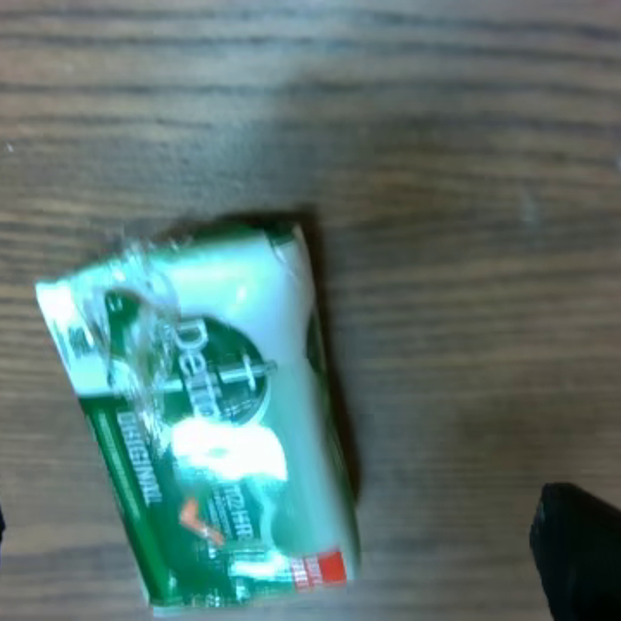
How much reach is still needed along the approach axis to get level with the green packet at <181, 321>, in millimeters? Looks like 26 mm.
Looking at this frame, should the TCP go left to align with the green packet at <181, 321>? yes
